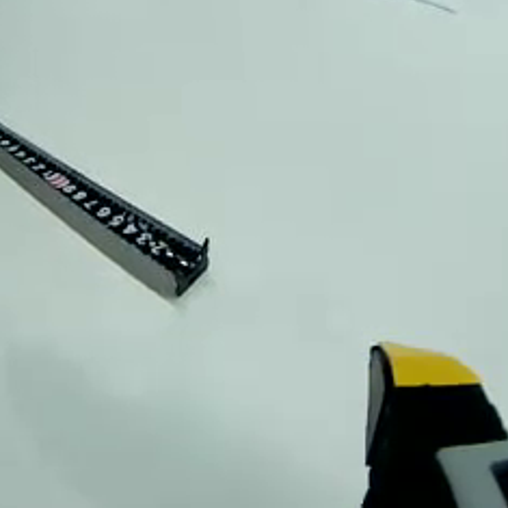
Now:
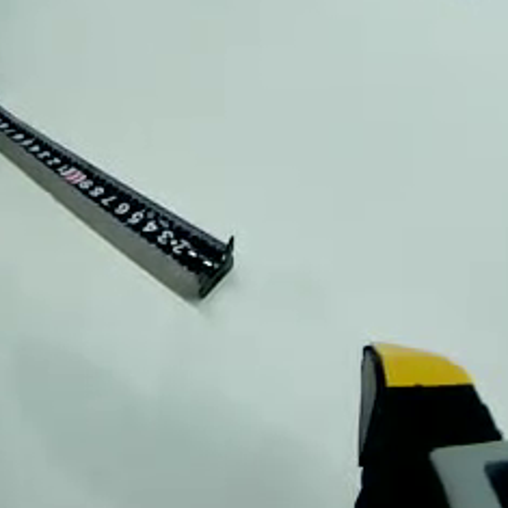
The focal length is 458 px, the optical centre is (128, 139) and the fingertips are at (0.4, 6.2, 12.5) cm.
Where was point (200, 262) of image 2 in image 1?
[177, 262]
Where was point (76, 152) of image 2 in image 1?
[60, 158]
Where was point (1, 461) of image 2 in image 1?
out of view
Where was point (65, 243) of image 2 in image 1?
[48, 245]
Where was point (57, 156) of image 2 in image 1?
[41, 162]
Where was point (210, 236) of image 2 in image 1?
[186, 238]
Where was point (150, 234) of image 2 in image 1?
[130, 236]
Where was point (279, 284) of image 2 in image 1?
[255, 284]
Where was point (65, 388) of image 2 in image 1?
[50, 383]
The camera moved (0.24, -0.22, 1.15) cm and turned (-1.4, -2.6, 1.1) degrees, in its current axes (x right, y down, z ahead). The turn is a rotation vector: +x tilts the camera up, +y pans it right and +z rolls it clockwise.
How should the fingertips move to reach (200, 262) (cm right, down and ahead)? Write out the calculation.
Match in image 1: (177, 262)
Lens distortion: too large to triangulate
Estimated depth ≈ 20.2 cm
Right of the camera ≈ 3.3 cm
Down from the camera ≈ 5.6 cm
Offset = (right, down, depth) − fingertips = (3.3, 5.6, 20.2) − (0.4, 6.2, 12.5) = (2.9, -0.6, 7.7) cm
Between the fingers? no
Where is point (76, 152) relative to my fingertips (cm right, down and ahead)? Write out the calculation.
Match in image 1: (60, 158)
Lens distortion: small
With the camera's turn undone = (60, 158) rotated by (1.4, 2.6, -1.1) degrees = (81, 148)
Disparity in x = 81 − 76 = 5 px, too small to triangulate
Estimated depth ≈ 28.9 cm
Right of the camera = (x − centre x) × depth ÷ focal length = (76 − 128) × 28.9 ÷ 458 = -3.3 cm
Down from the camera = (y − centre y) × depth ÷ focal length = (152 − 139) × 28.9 ÷ 458 = 0.8 cm
Offset = (right, down, depth) − fingertips = (-3.3, 0.8, 28.9) − (0.4, 6.2, 12.5) = (-3.7, -5.4, 16.4) cm
Between the fingers? no
